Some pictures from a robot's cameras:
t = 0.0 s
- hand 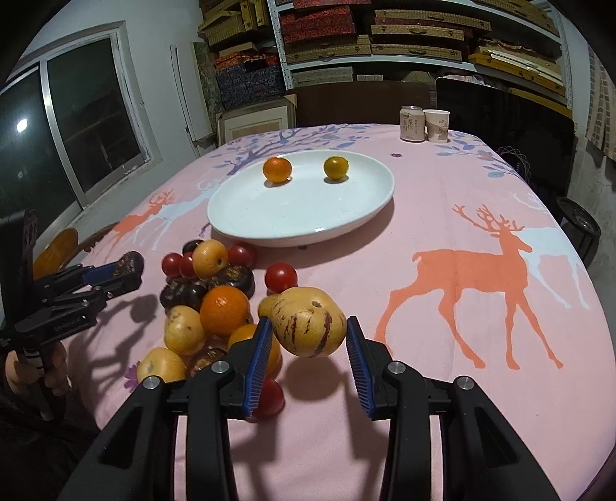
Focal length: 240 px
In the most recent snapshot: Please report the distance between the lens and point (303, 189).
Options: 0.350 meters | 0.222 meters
0.350 meters
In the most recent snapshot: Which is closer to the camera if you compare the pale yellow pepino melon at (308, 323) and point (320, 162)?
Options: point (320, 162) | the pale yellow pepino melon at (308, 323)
the pale yellow pepino melon at (308, 323)
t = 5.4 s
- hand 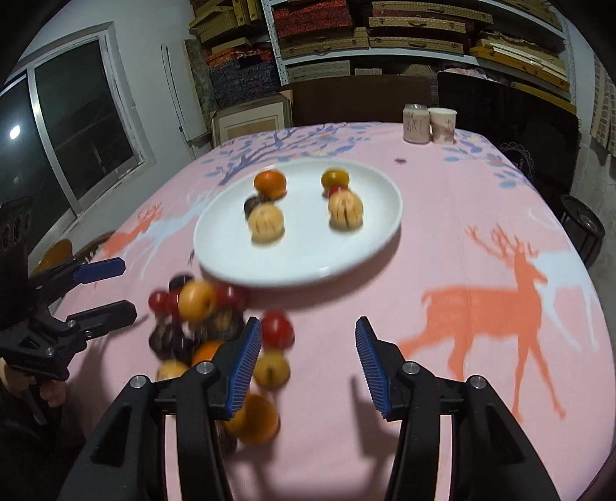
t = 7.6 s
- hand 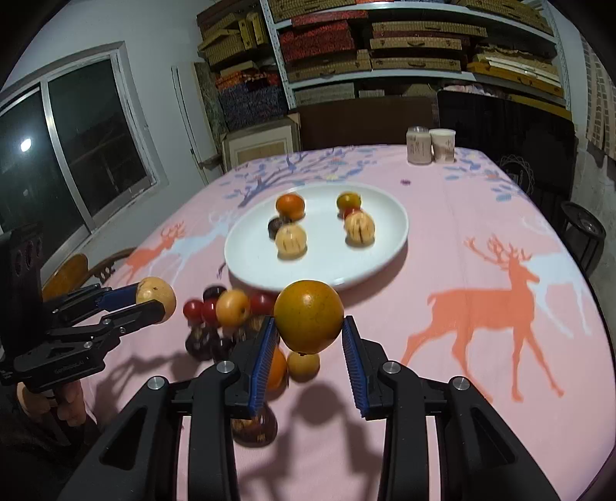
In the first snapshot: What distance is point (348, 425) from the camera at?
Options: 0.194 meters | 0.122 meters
0.122 meters
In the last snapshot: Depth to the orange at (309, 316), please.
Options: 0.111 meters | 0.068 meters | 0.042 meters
0.111 meters
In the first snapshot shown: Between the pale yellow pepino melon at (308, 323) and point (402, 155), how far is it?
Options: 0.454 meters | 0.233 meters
0.454 meters
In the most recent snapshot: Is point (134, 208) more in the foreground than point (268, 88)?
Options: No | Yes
Yes
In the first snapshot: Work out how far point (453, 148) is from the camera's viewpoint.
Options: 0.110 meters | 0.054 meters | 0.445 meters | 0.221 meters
0.445 meters
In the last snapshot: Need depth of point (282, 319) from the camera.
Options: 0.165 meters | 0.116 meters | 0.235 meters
0.116 meters
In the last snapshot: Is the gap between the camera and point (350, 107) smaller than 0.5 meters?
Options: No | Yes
No
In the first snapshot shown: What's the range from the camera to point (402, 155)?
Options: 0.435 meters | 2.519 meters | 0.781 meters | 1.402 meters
0.435 meters
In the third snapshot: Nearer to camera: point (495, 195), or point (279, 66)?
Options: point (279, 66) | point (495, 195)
point (495, 195)
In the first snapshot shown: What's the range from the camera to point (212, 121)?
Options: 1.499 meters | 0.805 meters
1.499 meters
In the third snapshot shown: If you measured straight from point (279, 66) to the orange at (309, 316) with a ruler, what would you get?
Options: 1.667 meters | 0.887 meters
1.667 meters
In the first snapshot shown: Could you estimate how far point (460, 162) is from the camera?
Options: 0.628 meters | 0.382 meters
0.382 meters
